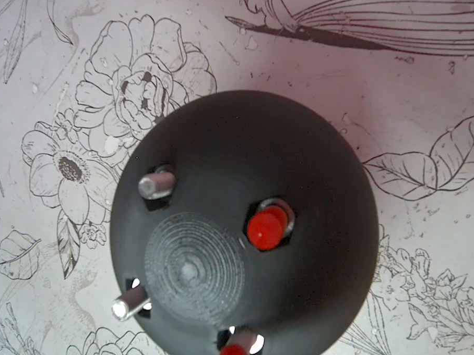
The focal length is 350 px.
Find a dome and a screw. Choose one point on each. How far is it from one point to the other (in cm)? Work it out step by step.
Dome: at (305, 144), depth ≈ 12.4 cm
Screw: at (244, 339), depth ≈ 10.9 cm
Gap across the image ≈ 6.2 cm
Depth gap = 12.4 − 10.9 = 1.5 cm
Distance = √(gap across the image² + depth gap²) = √(6.2² + 1.5²) = 6.4 cm
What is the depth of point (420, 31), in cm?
18.9
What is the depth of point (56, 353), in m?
0.293
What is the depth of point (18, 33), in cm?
27.3
